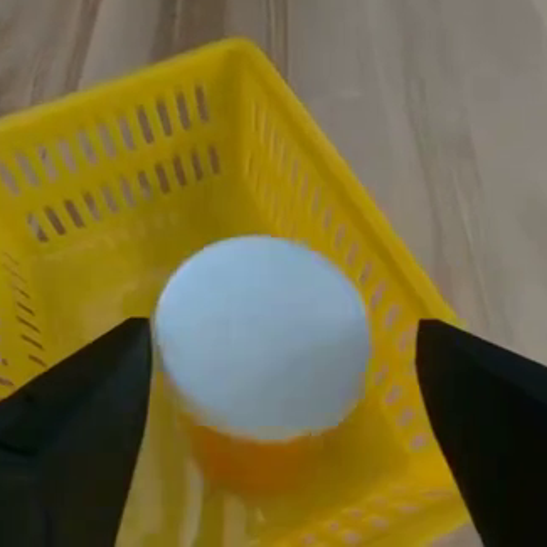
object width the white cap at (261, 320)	4.2 cm.
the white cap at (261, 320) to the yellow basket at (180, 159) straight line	10.9 cm.
